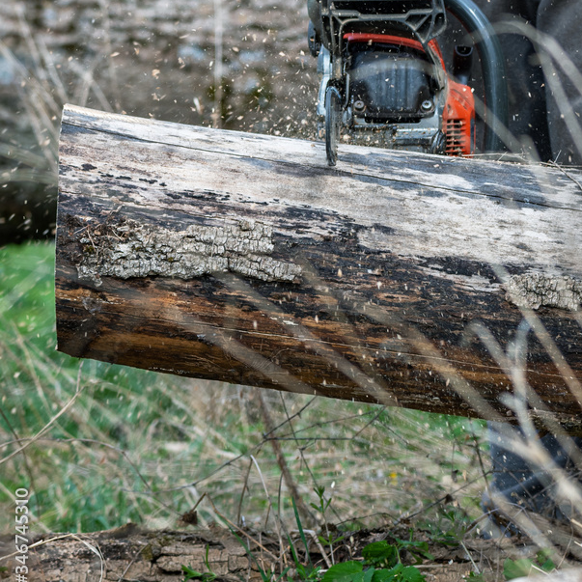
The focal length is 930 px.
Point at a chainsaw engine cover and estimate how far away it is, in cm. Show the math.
Pixel: (391, 84)
Edges: (349, 75), (434, 93)
Size in the image = sqrt((434 - 349)**2 + (93 - 75)**2) = 87 px
Actual size ~ 11.7 cm
Distance from the camera = focal length * actual size / size in the image = 930 * 11.7 / 87 = 125.1 cm
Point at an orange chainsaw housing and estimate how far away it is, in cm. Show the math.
Pixel: (454, 98)
Edges: (368, 32), (475, 146)
Size in the image = sqrt((475 - 368)**2 + (146 - 32)**2) = 156 px
Actual size ~ 23.1 cm
Distance from the camera = focal length * actual size / size in the image = 930 * 23.1 / 156 = 137.7 cm
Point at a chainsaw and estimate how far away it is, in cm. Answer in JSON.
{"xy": [401, 57], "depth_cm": 125.9}
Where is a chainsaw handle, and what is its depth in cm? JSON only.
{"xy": [486, 65], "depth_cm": 140.2}
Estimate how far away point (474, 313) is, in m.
1.008
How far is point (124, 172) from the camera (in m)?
1.029
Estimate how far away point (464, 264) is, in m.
1.014
